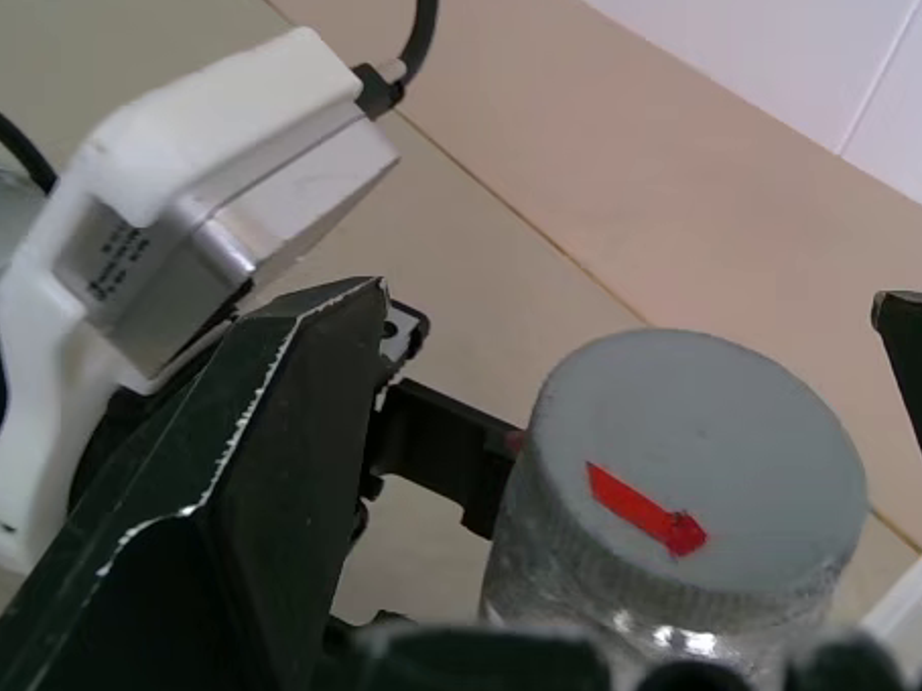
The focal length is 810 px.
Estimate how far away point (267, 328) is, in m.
0.077
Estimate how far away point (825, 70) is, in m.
0.726
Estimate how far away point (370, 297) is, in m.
0.102
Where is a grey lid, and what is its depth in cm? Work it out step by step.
Pixel: (695, 419)
Opposite edges: (533, 420), (860, 525)
Size in pixels = sqrt((860 - 533)^2 + (525 - 420)^2) = 343 px
Physical size: about 4.5 cm
Distance = focal length * physical size / size in pixels = 810 * 4.5 / 343 = 10.6 cm
